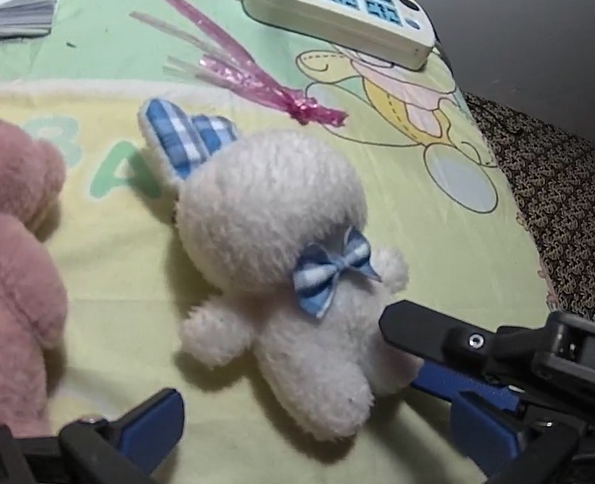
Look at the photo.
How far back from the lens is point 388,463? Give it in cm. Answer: Roughly 18.6cm.
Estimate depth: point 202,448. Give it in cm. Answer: That's 16.3cm.
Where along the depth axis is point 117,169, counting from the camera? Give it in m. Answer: Maybe 0.218m.
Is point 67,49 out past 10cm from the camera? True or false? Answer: true
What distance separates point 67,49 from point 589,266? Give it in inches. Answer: I'd say 26.8in.
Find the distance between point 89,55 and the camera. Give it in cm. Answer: I'd say 25.5cm.
